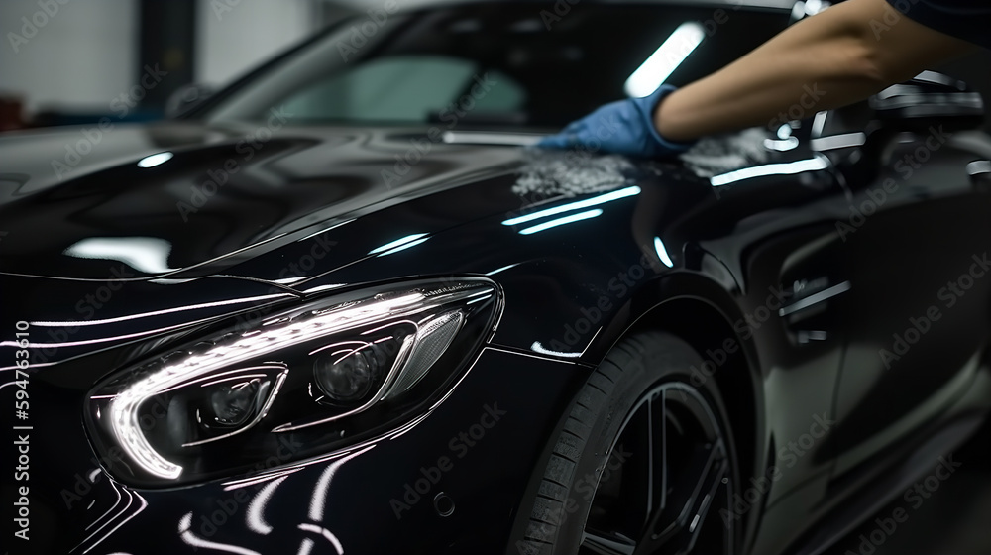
What's the range from the camera to the headlight lens, in m?
Answer: 1.56 meters
how far between the headlight lens near (292, 383) and the blue nitrile glove near (619, 129)
Measure in m.
Answer: 0.79 meters
Estimate the camera's range to the blue nitrile glove. Measure in m.
Answer: 2.17 meters
